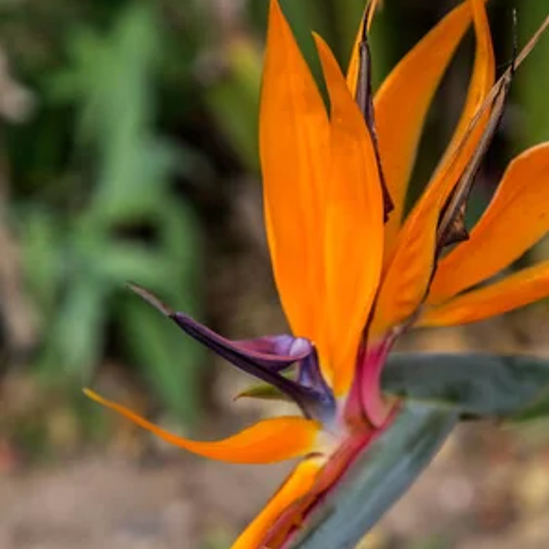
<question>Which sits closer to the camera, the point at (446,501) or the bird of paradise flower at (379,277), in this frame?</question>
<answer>bird of paradise flower at (379,277)</answer>
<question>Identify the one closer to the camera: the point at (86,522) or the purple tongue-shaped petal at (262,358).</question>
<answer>purple tongue-shaped petal at (262,358)</answer>
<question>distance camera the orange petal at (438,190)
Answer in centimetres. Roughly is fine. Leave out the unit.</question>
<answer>51</answer>
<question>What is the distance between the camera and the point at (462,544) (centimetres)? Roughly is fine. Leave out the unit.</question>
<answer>127</answer>
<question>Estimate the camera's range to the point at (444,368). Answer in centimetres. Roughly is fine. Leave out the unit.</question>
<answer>59</answer>
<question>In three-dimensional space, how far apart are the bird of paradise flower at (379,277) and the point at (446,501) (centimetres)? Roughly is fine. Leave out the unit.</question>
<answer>83</answer>
